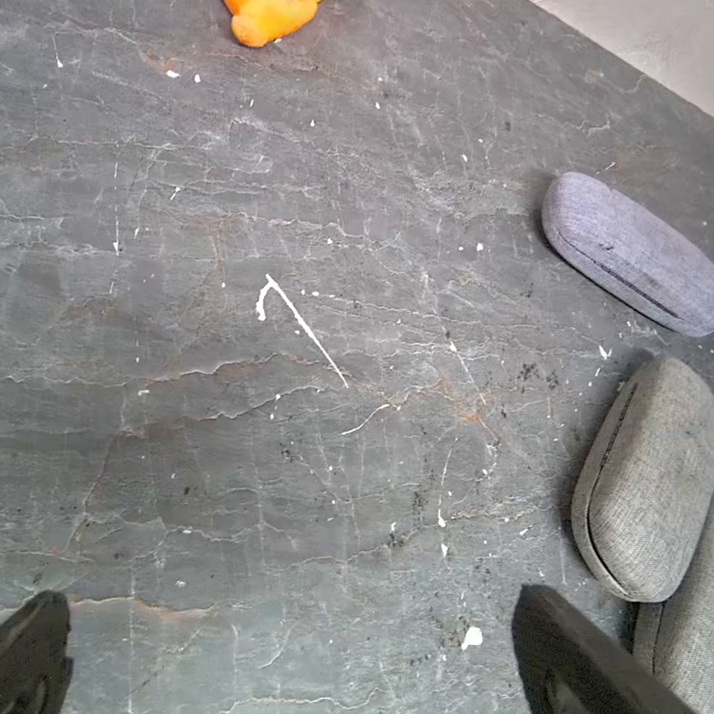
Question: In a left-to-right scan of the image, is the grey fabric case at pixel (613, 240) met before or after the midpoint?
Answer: after

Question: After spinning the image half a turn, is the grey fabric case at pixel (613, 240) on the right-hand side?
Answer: no

